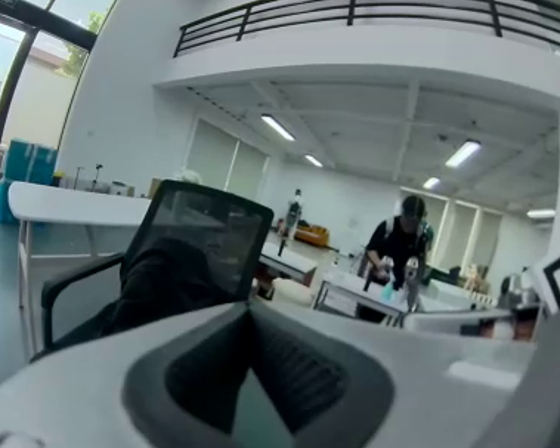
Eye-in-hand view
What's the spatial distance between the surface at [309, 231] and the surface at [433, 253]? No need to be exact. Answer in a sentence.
A straight line from the surface at [309, 231] to the surface at [433, 253] would be 3.6 metres long.
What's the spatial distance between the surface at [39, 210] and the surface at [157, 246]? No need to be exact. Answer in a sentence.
A straight line from the surface at [39, 210] to the surface at [157, 246] would be 0.5 metres long.
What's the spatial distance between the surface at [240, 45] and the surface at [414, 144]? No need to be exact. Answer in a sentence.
A straight line from the surface at [240, 45] to the surface at [414, 144] would be 3.3 metres long.
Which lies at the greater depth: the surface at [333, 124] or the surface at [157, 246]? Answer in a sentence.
Seen from the camera, of the surface at [333, 124] and the surface at [157, 246] the further one is the surface at [333, 124].
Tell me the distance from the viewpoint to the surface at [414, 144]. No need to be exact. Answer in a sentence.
Measured from the camera, the surface at [414, 144] is 3.6 metres away.
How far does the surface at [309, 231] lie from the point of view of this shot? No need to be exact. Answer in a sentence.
From where the picture was taken, the surface at [309, 231] is about 6.6 metres away.
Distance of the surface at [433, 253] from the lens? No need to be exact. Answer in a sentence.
From where the picture was taken, the surface at [433, 253] is about 5.9 metres away.
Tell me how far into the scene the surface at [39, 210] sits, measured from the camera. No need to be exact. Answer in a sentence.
Seen from the camera, the surface at [39, 210] lies at a depth of 0.5 metres.
